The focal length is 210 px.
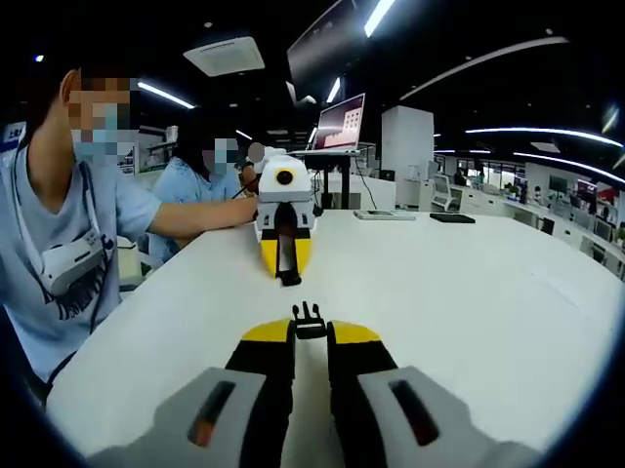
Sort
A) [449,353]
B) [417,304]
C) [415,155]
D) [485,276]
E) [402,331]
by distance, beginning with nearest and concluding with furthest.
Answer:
[449,353], [402,331], [417,304], [485,276], [415,155]

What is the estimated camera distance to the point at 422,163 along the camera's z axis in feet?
13.14

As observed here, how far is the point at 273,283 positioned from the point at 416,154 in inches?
203.68

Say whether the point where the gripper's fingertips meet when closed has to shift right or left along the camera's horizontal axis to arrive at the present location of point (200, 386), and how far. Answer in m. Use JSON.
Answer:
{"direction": "left", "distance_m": 0.046}

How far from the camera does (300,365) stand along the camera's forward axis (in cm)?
11.5

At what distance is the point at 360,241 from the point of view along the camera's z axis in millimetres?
346

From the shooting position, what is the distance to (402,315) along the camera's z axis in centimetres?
16.0

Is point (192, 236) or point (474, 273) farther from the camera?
point (192, 236)

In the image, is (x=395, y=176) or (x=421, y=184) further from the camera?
(x=395, y=176)

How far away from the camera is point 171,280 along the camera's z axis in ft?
0.67

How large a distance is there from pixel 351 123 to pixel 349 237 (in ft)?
1.87

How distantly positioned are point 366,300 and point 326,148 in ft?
2.71

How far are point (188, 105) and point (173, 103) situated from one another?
42.9 cm

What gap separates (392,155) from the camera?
4.59 m

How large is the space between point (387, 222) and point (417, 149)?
192.26 inches

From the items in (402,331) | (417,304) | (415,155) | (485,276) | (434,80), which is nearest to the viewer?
(402,331)

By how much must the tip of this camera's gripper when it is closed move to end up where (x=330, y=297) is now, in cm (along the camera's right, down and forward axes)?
(0.7, 0.9, 6.5)

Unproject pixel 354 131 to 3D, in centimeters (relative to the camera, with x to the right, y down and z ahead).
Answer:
(16.1, -38.0, 69.7)

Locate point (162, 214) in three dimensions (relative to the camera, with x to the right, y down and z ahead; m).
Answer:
(-0.311, -0.036, 0.346)

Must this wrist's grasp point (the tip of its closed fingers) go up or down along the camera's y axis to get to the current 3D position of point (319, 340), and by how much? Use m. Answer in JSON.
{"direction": "down", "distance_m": 0.026}

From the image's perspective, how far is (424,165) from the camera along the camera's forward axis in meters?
3.78

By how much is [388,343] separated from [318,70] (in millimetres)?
1002

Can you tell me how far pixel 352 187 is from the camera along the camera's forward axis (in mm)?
1999

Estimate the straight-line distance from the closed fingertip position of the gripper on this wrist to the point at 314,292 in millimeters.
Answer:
74

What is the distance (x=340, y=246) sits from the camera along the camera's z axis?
1.059 feet

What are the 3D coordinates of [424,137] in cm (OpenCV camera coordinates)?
(277.9, -233.7, 416.8)

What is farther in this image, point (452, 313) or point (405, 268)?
point (405, 268)
